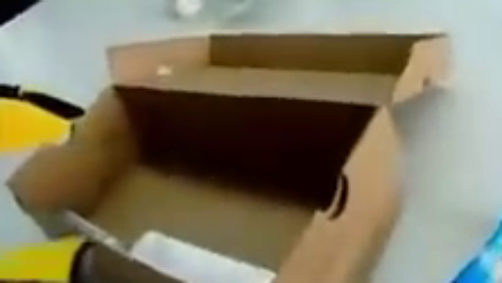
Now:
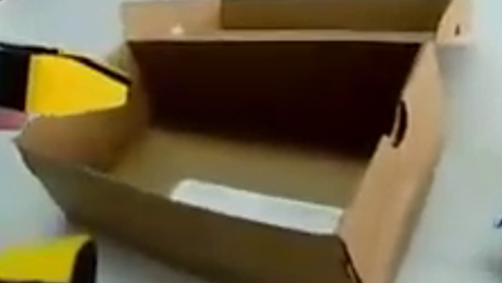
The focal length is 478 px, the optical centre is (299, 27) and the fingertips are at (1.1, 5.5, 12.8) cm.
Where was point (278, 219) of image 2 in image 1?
out of view
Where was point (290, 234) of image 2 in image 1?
out of view
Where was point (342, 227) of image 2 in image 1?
out of view
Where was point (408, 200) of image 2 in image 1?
[354, 261]
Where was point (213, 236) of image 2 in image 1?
out of view
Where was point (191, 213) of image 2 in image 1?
[143, 269]
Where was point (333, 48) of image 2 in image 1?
[294, 105]
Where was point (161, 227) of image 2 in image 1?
[126, 273]
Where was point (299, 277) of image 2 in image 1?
out of view
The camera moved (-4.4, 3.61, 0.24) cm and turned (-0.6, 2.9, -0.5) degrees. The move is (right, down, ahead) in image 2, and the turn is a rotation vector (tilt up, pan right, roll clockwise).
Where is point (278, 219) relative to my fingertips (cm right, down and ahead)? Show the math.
Same point in image 1: out of view, so can't triangulate
Estimated depth ≈ 22.9 cm
Right of the camera ≈ -1.1 cm
Down from the camera ≈ 9.7 cm
From the fingertips = (right, down, depth) - fingertips = (-1.1, 9.7, 22.9) - (1.1, 5.5, 12.8) = (-2.2, 4.2, 10.1) cm
If I closed now, would that point be between the fingertips? no
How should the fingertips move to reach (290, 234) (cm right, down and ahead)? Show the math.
Same point in image 1: out of view, so can't triangulate
Estimated depth ≈ 19.4 cm
Right of the camera ≈ -0.4 cm
Down from the camera ≈ 9.0 cm
From the fingertips = (right, down, depth) - fingertips = (-0.4, 9.0, 19.4) - (1.1, 5.5, 12.8) = (-1.5, 3.5, 6.6) cm
If I closed now, would that point be between the fingertips? no
